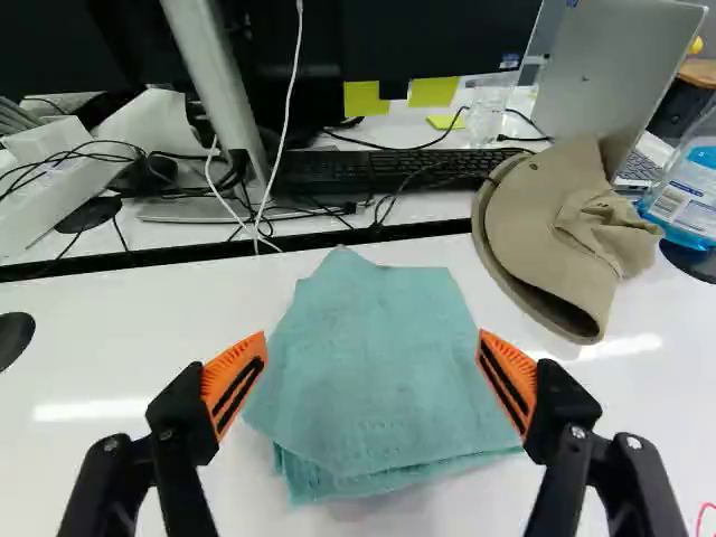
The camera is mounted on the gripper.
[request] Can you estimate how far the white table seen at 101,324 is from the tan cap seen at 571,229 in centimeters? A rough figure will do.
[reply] approx 53 cm
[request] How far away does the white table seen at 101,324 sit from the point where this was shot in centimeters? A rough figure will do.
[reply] It's 27 cm away.
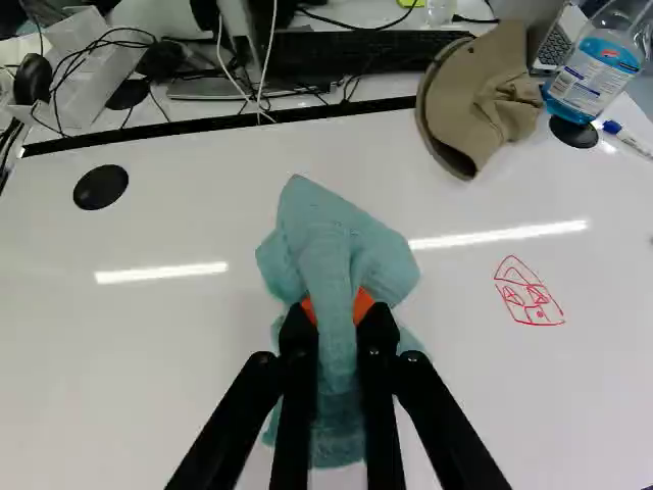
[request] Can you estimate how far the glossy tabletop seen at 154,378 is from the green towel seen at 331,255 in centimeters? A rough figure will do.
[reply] approx 30 cm
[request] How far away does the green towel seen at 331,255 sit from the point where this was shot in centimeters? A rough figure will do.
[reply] It's 13 cm away.
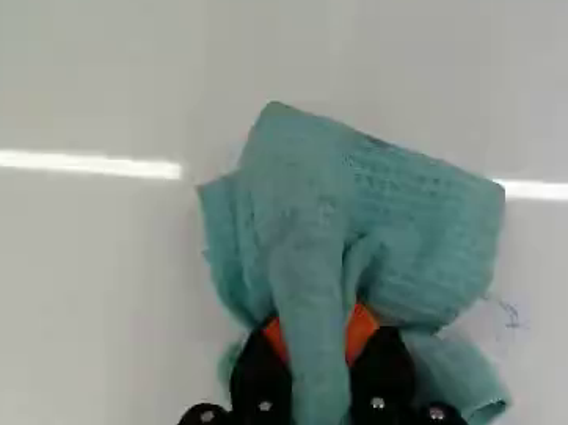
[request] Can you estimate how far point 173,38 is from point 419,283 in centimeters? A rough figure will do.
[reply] approx 22 cm
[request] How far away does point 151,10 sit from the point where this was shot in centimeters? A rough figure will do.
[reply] It's 28 cm away.
